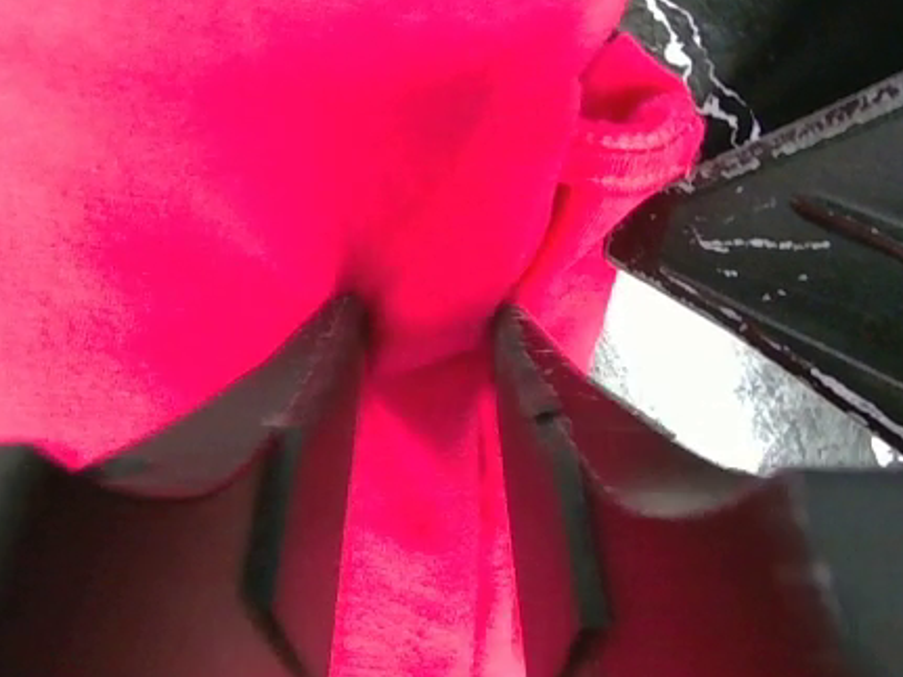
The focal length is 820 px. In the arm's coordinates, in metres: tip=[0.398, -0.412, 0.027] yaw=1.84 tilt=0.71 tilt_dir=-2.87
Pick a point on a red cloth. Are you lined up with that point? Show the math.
Red cloth: pixel (185, 91)
Where the gripper would land if it went straight down: (428, 329)
Error right in the picture ≈ -0.040 m
Error up in the picture ≈ 0.042 m
Picture right, in the arm's axes = (cos(yaw), sin(yaw)) = (cos(1.84), sin(1.84)) = (-0.266, 0.964)
Picture up, in the arm's axes = (-sin(yaw), cos(yaw)) = (-0.964, -0.266)
Move = error right × picture right + error up × picture up = -0.040 × (-0.266, 0.964) + 0.042 × (-0.964, -0.266) = (-0.030, -0.050) m
Target = tip + move = (0.398, -0.412) + (-0.030, -0.050) = (0.368, -0.462) m
Distance to move = √((-0.030)² + (-0.050)²) = 0.058 m
Lined up (within 0.02 m)? 0.058 ≥ 0.02, so no
